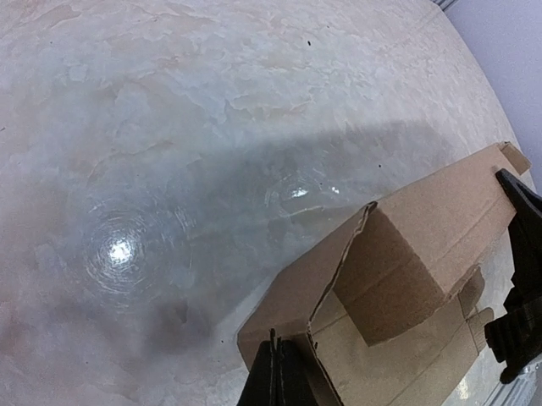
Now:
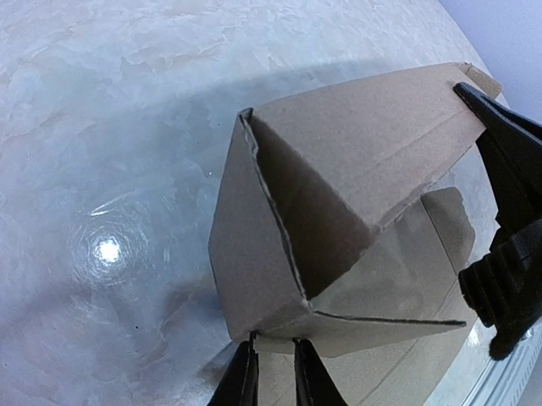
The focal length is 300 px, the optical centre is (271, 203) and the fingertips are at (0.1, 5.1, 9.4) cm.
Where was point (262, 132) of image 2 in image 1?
[381, 221]
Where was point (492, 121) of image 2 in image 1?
[521, 207]
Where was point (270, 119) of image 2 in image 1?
[388, 212]
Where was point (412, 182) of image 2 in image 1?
[468, 263]
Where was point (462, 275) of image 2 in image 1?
[488, 325]
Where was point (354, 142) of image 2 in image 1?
[436, 233]
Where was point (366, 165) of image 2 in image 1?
[443, 251]
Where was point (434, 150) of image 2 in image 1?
[481, 237]
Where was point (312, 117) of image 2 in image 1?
[412, 212]
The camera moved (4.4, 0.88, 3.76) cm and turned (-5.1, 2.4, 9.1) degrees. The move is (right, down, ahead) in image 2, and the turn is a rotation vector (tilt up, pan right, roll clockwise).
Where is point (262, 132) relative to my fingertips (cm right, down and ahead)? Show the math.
Same point in image 1: (381, 221)
Lens distortion: too large to triangulate
Estimated depth ≈ 7.9 cm
Right of the camera = (x - centre x) * depth / focal length = (262 - 271) * 7.9 / 300 = -0.2 cm
Down from the camera = (y - centre y) * depth / focal length = (132 - 203) * 7.9 / 300 = -1.9 cm
From the fingertips = (right, down, depth) - fingertips = (-0.2, -1.9, 7.9) - (0.1, 5.1, 9.4) = (-0.3, -7.0, -1.5) cm
Between the fingers? no
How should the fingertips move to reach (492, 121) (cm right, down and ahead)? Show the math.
Same point in image 1: (521, 207)
Lens distortion: too large to triangulate
Estimated depth ≈ 11.5 cm
Right of the camera ≈ 10.8 cm
Down from the camera ≈ -4.0 cm
From the fingertips = (right, down, depth) - fingertips = (10.8, -4.0, 11.5) - (0.1, 5.1, 9.4) = (10.7, -9.1, 2.1) cm
Between the fingers? no
